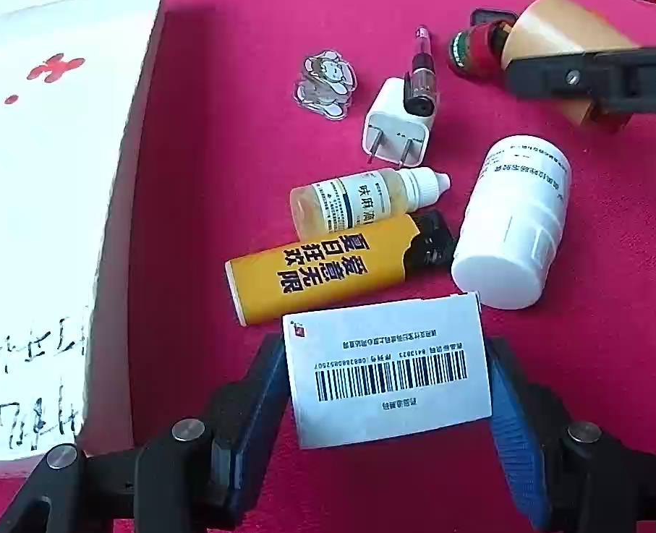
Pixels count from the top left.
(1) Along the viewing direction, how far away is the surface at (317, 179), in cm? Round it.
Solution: Approximately 18 cm.
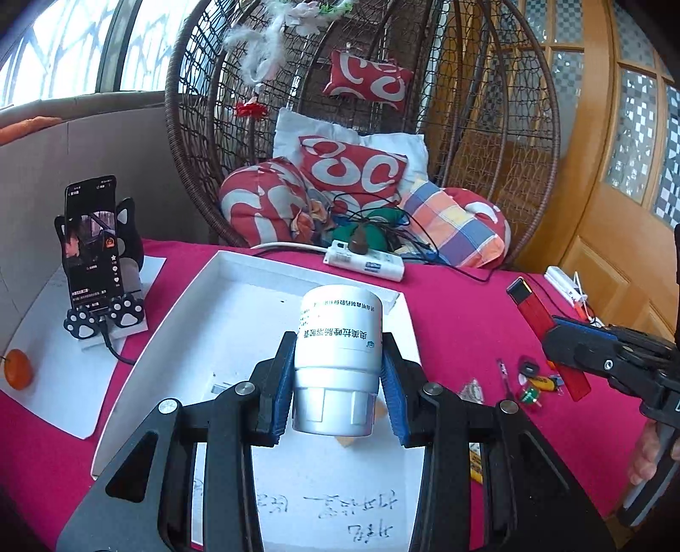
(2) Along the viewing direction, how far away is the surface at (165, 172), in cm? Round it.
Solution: Approximately 59 cm.
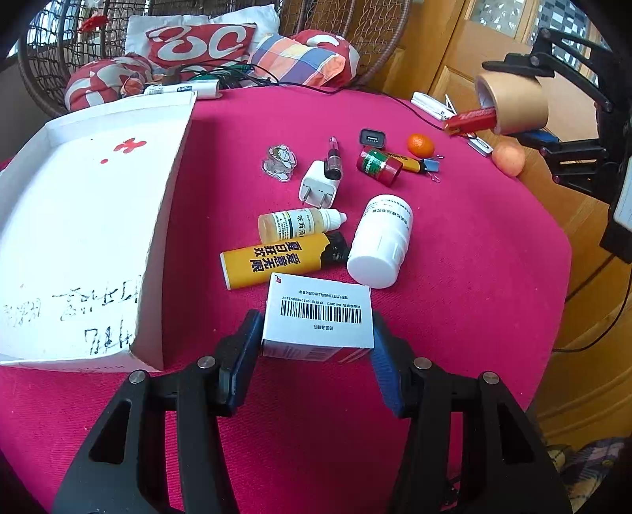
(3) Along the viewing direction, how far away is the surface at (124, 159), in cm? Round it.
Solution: Approximately 17 cm.
